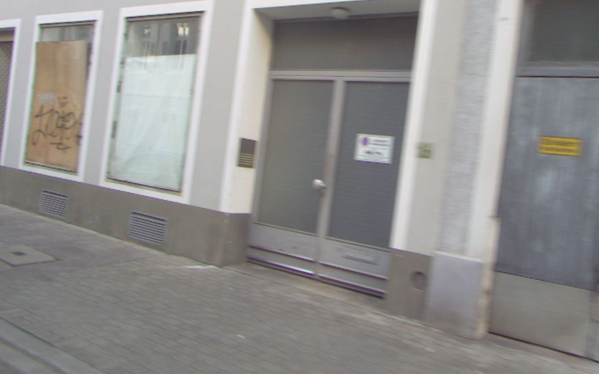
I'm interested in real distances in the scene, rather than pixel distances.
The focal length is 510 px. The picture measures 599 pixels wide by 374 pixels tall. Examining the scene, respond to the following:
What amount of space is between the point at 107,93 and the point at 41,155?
1.99m

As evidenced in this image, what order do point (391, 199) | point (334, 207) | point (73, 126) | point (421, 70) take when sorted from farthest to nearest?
point (73, 126), point (334, 207), point (391, 199), point (421, 70)

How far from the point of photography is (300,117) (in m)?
6.48

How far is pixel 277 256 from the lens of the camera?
653cm

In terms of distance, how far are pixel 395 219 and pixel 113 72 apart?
5048mm

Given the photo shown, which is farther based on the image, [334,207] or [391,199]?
[334,207]

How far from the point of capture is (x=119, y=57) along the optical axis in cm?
802

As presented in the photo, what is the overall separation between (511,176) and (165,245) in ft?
15.2

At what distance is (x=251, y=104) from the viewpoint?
6.61 m

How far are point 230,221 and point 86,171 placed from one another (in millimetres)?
3124

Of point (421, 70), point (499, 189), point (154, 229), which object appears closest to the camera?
point (499, 189)

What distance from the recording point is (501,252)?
4.73m

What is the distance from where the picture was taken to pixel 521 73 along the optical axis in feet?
15.4

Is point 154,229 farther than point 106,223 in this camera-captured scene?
No

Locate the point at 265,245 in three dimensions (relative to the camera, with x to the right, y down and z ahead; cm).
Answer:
(-43, 73, 666)

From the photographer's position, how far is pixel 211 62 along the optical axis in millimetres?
6804

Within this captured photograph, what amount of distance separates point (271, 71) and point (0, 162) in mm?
7133

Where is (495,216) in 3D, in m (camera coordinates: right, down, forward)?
(1.89, 0.27, 4.74)

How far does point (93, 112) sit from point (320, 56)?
4052 mm

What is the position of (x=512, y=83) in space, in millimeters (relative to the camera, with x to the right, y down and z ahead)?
(2041, -955, 4712)

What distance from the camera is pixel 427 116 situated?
4956mm

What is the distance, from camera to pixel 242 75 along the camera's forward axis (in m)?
6.49

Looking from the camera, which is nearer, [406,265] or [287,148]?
[406,265]
